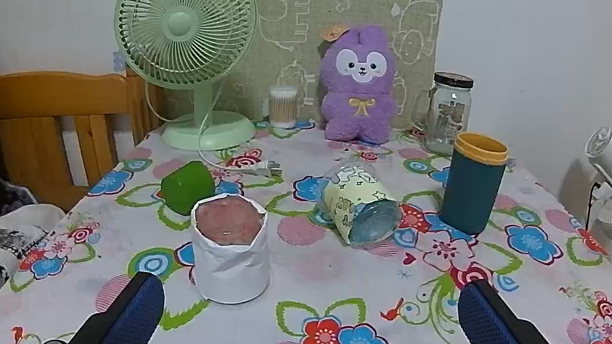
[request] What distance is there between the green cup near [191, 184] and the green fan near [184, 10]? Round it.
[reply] 25 centimetres
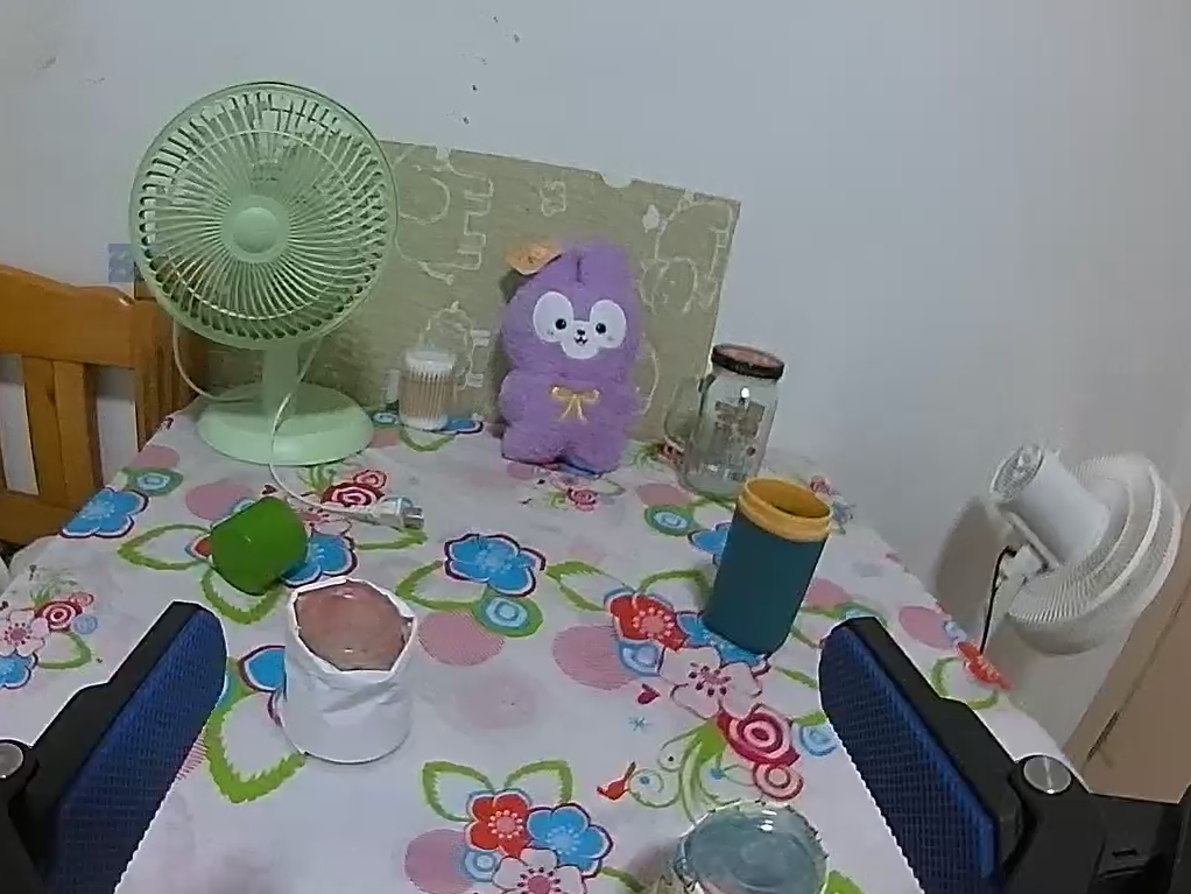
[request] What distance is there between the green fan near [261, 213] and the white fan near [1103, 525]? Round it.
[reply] 100 centimetres
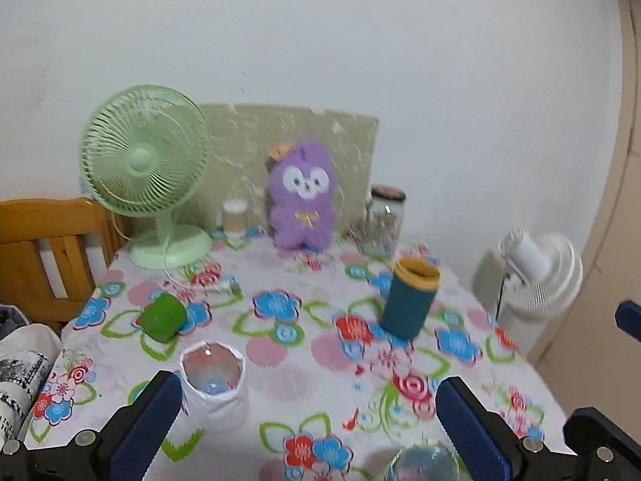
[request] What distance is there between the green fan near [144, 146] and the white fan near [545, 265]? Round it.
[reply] 99 centimetres
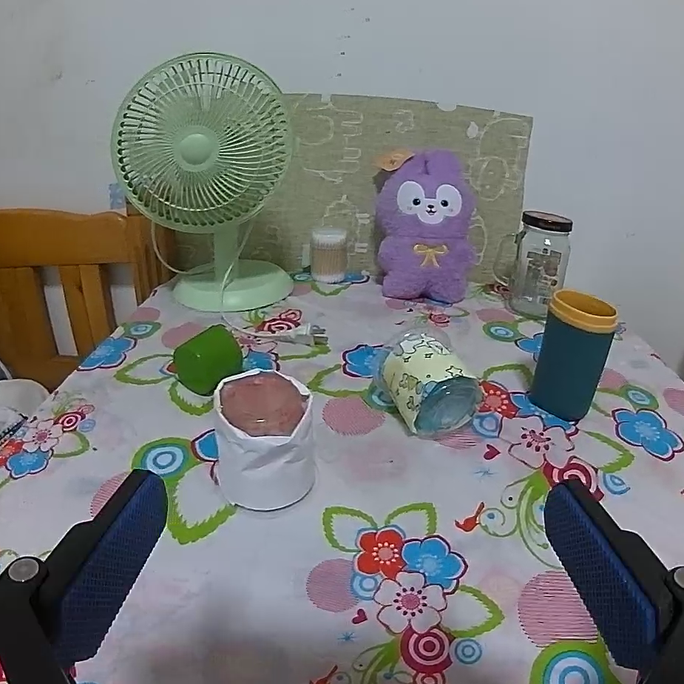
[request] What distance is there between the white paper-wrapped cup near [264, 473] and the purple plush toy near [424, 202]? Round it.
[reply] 47 centimetres
